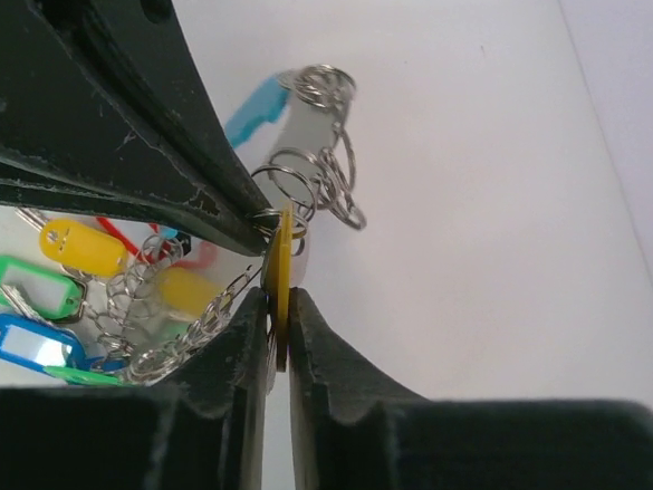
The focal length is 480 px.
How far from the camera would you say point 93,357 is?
242 mm

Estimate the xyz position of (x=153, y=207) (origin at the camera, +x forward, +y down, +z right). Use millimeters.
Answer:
(102, -8, -38)

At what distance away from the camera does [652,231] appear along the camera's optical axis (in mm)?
584

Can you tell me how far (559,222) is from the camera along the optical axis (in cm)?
51.2

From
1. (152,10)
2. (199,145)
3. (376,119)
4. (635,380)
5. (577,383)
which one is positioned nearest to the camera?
(152,10)

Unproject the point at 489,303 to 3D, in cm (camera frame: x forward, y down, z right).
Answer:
(43.4, 5.1, 14.1)

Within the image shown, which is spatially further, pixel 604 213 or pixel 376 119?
pixel 604 213

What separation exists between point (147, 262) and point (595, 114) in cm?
54.3

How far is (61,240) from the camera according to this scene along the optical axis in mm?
233

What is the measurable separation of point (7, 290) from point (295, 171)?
0.543 feet

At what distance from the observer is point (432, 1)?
440 mm

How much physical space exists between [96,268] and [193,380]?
0.623ft

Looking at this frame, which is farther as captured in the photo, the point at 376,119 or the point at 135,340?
the point at 376,119

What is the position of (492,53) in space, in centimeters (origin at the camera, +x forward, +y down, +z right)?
(48.3, -18.9, 16.2)

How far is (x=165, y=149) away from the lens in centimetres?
9.7

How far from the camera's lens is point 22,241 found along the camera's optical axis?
9.07 inches

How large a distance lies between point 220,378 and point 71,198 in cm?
7.0

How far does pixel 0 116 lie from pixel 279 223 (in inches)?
3.31

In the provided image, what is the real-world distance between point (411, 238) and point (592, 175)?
0.957ft

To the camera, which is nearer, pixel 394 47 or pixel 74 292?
pixel 74 292

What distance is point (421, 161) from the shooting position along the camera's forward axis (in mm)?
407

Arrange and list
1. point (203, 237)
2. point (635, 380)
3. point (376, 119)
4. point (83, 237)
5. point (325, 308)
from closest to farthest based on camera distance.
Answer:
point (203, 237) → point (83, 237) → point (325, 308) → point (376, 119) → point (635, 380)

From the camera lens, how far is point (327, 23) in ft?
1.201
